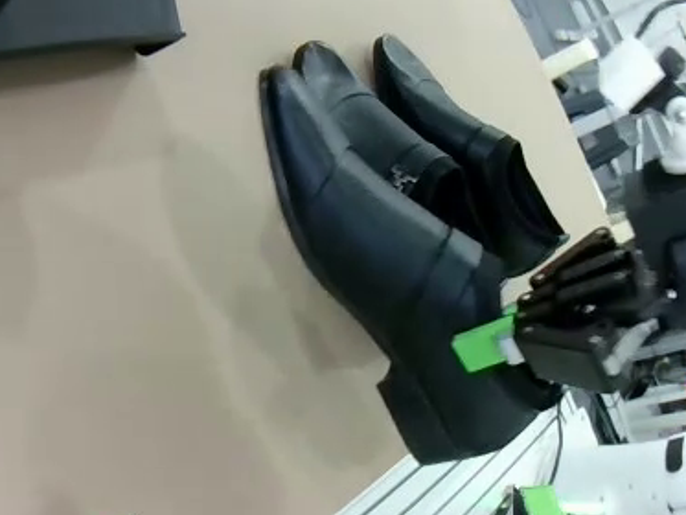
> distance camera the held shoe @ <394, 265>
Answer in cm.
38.1 cm
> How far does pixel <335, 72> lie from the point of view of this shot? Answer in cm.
57.9 cm
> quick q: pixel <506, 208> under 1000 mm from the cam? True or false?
true
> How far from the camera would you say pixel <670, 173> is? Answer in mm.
287 mm
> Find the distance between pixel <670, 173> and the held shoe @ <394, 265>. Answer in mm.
162 mm
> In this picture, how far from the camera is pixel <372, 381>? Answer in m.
0.540 m
